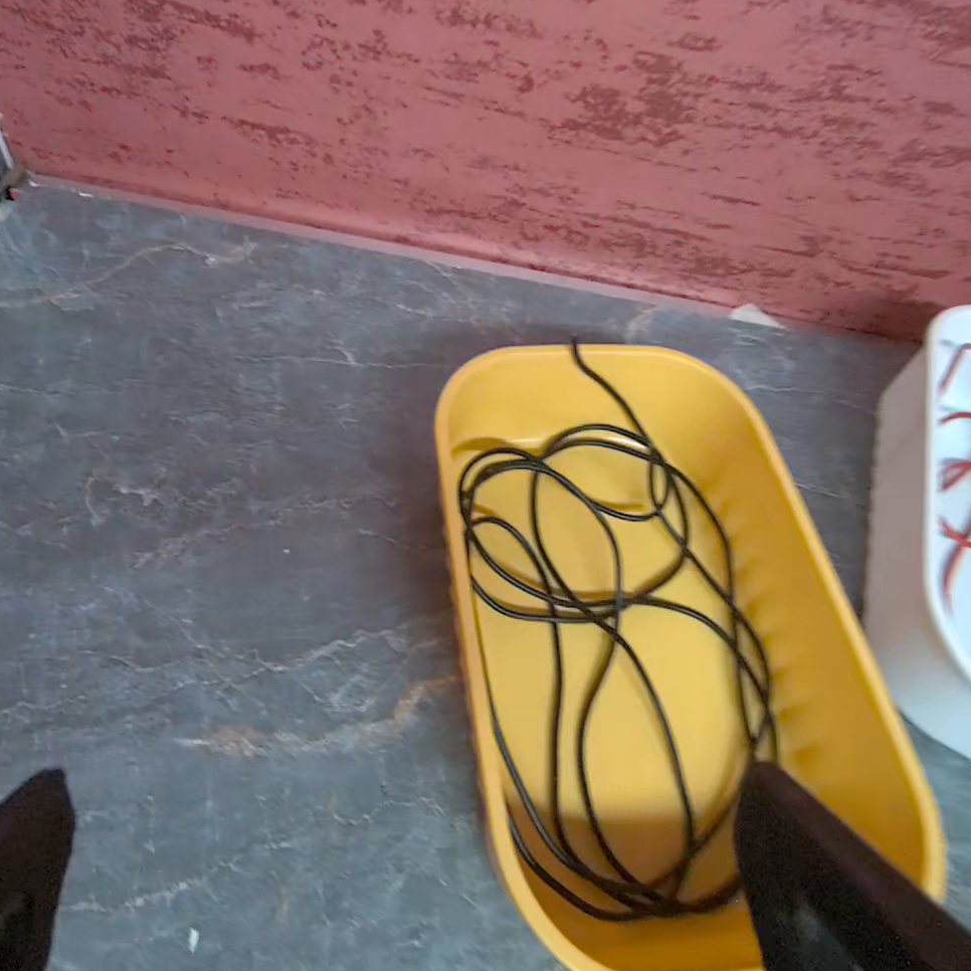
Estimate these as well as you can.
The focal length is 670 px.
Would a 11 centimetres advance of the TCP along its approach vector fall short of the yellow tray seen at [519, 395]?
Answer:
Yes.
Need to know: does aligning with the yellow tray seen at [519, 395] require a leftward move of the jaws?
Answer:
No.
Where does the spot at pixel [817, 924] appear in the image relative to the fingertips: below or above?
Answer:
Below.
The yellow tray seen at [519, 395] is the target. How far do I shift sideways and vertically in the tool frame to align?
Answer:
6.7 centimetres right; 6.2 centimetres down.
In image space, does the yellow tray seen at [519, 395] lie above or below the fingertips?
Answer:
Above.
